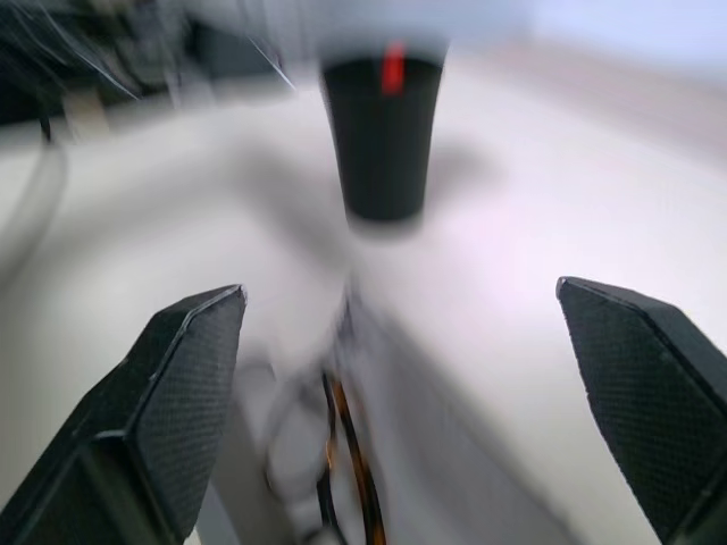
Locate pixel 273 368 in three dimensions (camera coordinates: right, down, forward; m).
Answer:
(-0.045, 0.050, 0.234)

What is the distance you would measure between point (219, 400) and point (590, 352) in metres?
0.072

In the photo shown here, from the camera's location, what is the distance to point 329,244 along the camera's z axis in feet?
1.012

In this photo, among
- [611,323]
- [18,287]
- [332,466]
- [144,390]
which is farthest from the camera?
[18,287]

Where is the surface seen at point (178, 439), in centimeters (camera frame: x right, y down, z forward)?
(-2.7, 2.5, 6.7)

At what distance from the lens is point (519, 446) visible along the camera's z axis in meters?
0.190

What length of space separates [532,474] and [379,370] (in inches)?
3.26

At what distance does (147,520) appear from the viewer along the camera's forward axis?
0.062m

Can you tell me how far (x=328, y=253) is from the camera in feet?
0.991

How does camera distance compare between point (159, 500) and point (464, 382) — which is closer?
point (159, 500)

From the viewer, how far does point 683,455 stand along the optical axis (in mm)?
63

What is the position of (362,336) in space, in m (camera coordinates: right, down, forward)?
(0.001, 0.035, 0.244)

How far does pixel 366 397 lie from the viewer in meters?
0.218

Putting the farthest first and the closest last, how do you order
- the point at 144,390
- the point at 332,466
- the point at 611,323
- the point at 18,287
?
1. the point at 18,287
2. the point at 332,466
3. the point at 611,323
4. the point at 144,390

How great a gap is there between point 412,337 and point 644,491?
0.171 m

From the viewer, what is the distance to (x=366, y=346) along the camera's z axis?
239 mm

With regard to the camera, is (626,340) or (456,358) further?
(456,358)

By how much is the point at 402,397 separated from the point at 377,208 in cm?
13.4

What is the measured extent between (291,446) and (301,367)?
0.138ft

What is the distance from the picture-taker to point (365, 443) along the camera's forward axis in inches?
7.95

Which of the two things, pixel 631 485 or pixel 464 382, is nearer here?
pixel 631 485

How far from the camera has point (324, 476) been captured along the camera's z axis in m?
0.193

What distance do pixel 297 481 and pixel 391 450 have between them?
4.3 centimetres
